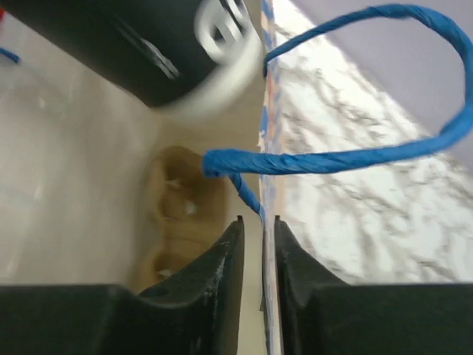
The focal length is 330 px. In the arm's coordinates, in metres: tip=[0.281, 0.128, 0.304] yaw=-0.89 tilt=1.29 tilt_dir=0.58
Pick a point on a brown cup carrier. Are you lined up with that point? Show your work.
Brown cup carrier: pixel (187, 204)
Spot straight below the gripper: (187, 290)
Error right in the image ≈ -0.013 m
Error up in the image ≈ 0.100 m
Image right, in the arm's axes = (cos(yaw), sin(yaw)) = (cos(-0.89), sin(-0.89)) = (0.629, -0.777)
Image up, in the arm's axes = (-sin(yaw), cos(yaw)) = (0.777, 0.629)
Move = error right × image right + error up × image up = -0.013 × (0.629, -0.777) + 0.100 × (0.777, 0.629) = (0.070, 0.073) m
Goal = tip + move = (0.281, 0.128) + (0.070, 0.073) = (0.351, 0.201) m
Length of the move = √(0.070² + 0.073²) = 0.101 m
Lined up (within 0.02 m)? 0.101 ≥ 0.02, so no
